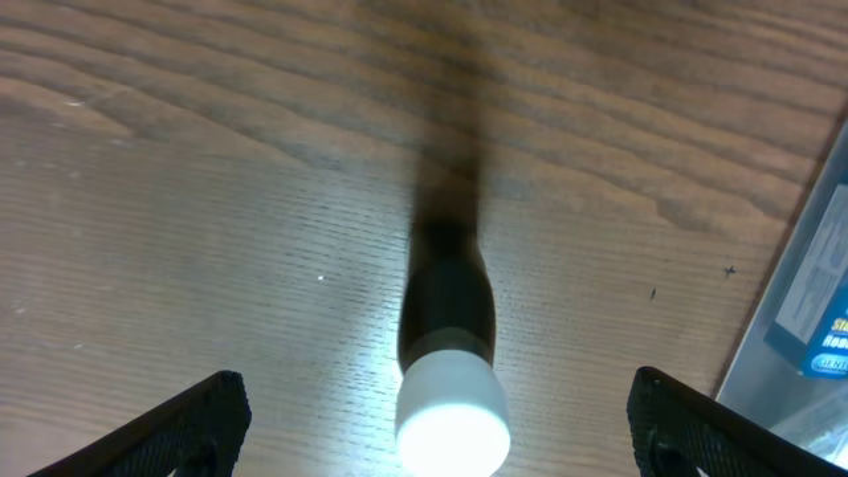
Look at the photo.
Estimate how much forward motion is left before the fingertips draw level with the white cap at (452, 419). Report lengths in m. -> 0.005 meters
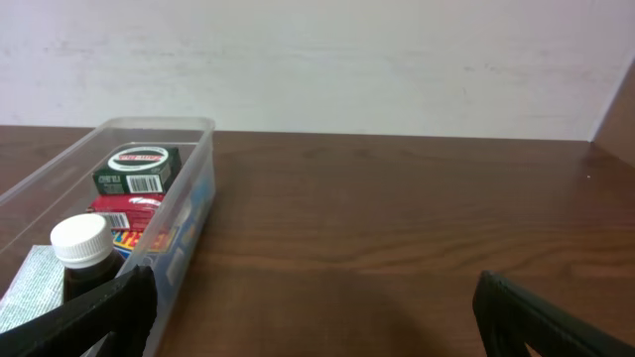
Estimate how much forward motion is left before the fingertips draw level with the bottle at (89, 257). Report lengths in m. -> 0.079 meters
